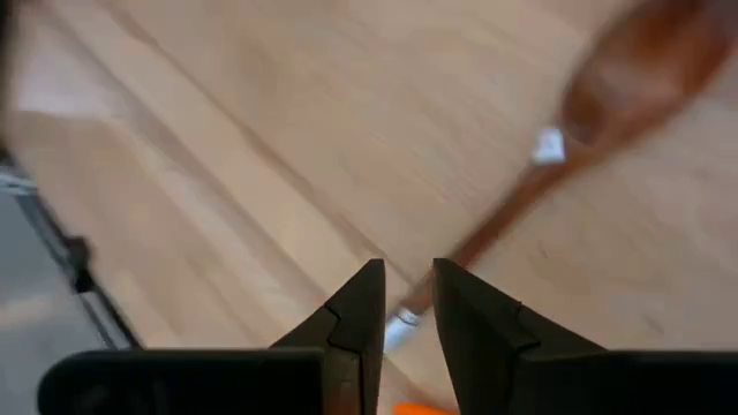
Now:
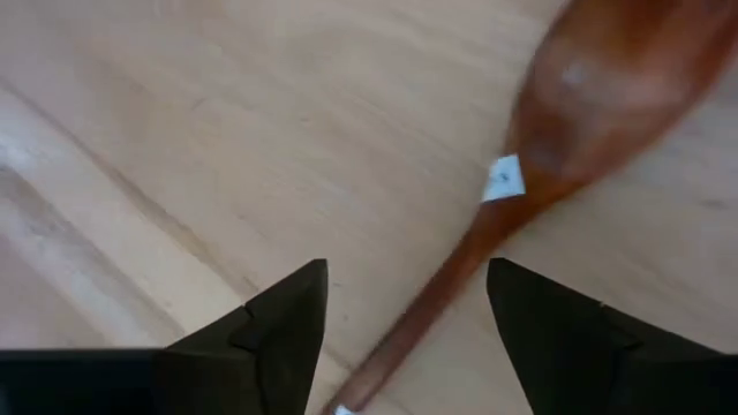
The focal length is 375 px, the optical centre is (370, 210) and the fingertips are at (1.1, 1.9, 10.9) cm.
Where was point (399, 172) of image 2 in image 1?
[471, 139]
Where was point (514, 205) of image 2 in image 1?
[555, 168]
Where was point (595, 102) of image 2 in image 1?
[621, 94]
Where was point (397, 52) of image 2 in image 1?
[480, 51]
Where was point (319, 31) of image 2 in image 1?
[423, 30]
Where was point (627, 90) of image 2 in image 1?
[646, 88]
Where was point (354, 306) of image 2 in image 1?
[420, 235]
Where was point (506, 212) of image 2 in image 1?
[548, 172]
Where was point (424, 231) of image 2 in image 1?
[485, 183]
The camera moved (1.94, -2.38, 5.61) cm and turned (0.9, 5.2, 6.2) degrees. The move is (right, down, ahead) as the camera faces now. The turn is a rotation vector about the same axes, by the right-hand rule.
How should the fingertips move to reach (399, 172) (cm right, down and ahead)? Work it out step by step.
In image 1: (471, 139)
Lens distortion: small
Without the rotation = (471, 139) rotated by (-0.9, -5.2, -6.2) degrees = (427, 138)
Shift in y = 138 - 172 = -34 px
Pixels from centre = 138 - 210 = -72 px
Depth = (focal length * move down - pixels from centre * move ahead) / shift = (375 * (-2.38) - (-72) * 5.61) / (-34) = (-892.5 - (-403.92)) / (-34) = -488.58 / (-34) = 14.4 cm
Right of the camera = (x - centre x) * depth / focal length = (399 - 370) * 14.4 / 375 = 1.1 cm
Down from the camera = (y - centre y) * depth / focal length = (172 - 210) * 14.4 / 375 = -1.5 cm
From the fingertips = (right, down, depth) - fingertips = (1.1, -1.5, 14.4) - (1.1, 1.9, 10.9) = (0.0, -3.4, 3.5) cm
Between the fingers? no
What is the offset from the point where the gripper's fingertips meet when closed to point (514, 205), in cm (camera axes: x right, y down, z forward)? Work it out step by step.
In image 1: (555, 168)
Lens distortion: small
Without the rotation = (555, 168) rotated by (-0.9, -5.2, -6.2) degrees = (509, 158)
Shift in y = 158 - 205 = -47 px
Pixels from centre = 158 - 210 = -52 px
Depth = (focal length * move down - pixels from centre * move ahead) / shift = (375 * (-2.38) - (-52) * 5.61) / (-47) = (-892.5 - (-291.72)) / (-47) = -600.78 / (-47) = 12.8 cm
Right of the camera = (x - centre x) * depth / focal length = (514 - 370) * 12.8 / 375 = 4.9 cm
Down from the camera = (y - centre y) * depth / focal length = (205 - 210) * 12.8 / 375 = -0.2 cm
From the fingertips = (right, down, depth) - fingertips = (4.9, -0.2, 12.8) - (1.1, 1.9, 10.9) = (3.8, -2.1, 1.9) cm
Between the fingers? no
